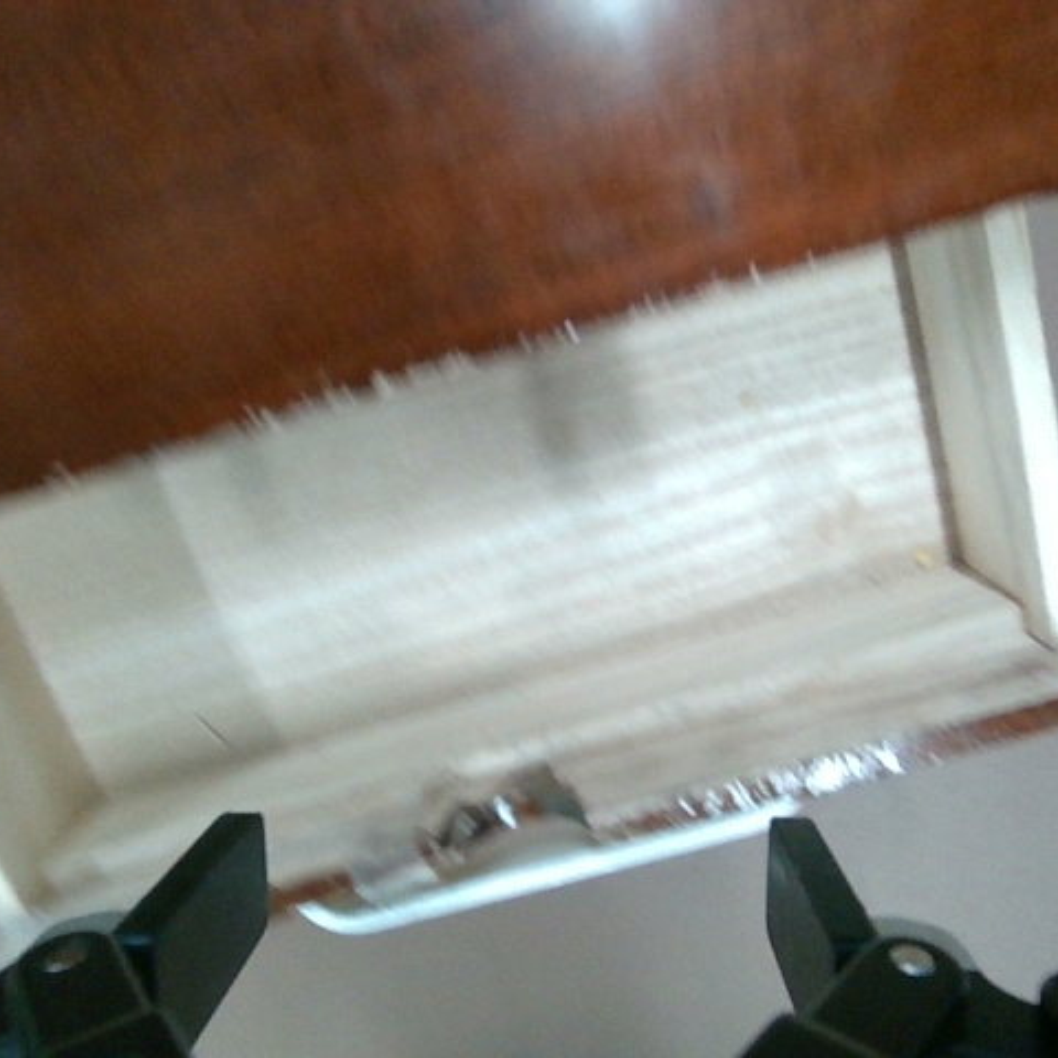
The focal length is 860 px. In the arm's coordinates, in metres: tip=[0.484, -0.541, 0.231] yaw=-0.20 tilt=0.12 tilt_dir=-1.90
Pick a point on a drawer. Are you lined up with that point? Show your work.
Drawer: pixel (521, 594)
Spot straight below the gripper: (545, 650)
Gap right in the picture ≈ -0.008 m
Gap up in the picture ≈ 0.020 m
Picture right, in the arm's axes = (cos(yaw), sin(yaw)) = (cos(-0.20), sin(-0.20)) = (0.980, -0.199)
Picture up, in the arm's axes = (-sin(yaw), cos(yaw)) = (0.199, 0.980)
Move = gap right × picture right + gap up × picture up = -0.008 × (0.980, -0.199) + 0.020 × (0.199, 0.980) = (-0.004, 0.021) m
New position = tip + move = (0.484, -0.541) + (-0.004, 0.021) = (0.480, -0.520) m
Distance to move = √((-0.004)² + 0.021²) = 0.021 m
Lined up (within 0.02 m)? 0.021 ≥ 0.02, so no
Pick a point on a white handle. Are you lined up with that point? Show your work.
White handle: pixel (521, 865)
Spot straight below the gripper: (545, 650)
Gap right in the picture ≈ -0.005 m
Gap up in the picture ≈ -0.039 m
Picture right, in the arm's axes = (cos(yaw), sin(yaw)) = (cos(-0.20), sin(-0.20)) = (0.980, -0.199)
Picture up, in the arm's axes = (-sin(yaw), cos(yaw)) = (0.199, 0.980)
Move = gap right × picture right + gap up × picture up = -0.005 × (0.980, -0.199) + (-0.039) × (0.199, 0.980) = (-0.013, -0.037) m
New position = tip + move = (0.484, -0.541) + (-0.013, -0.037) = (0.471, -0.578) m
Distance to move = √((-0.013)² + (-0.037)²) = 0.039 m
Lined up (within 0.02 m)? 0.039 ≥ 0.02, so no
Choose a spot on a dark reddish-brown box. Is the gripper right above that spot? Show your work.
Dark reddish-brown box: pixel (411, 197)
Spot straight below the gripper: (545, 650)
Gap right in the picture ≈ -0.019 m
Gap up in the picture ≈ 0.126 m
Picture right, in the arm's axes = (cos(yaw), sin(yaw)) = (cos(-0.20), sin(-0.20)) = (0.980, -0.199)
Picture up, in the arm's axes = (-sin(yaw), cos(yaw)) = (0.199, 0.980)
Move = gap right × picture right + gap up × picture up = -0.019 × (0.980, -0.199) + 0.126 × (0.199, 0.980) = (0.006, 0.127) m
New position = tip + move = (0.484, -0.541) + (0.006, 0.127) = (0.490, -0.414) m
Distance to move = √(0.006² + 0.127²) = 0.127 m
Lined up (within 0.02 m)? 0.127 ≥ 0.02, so no
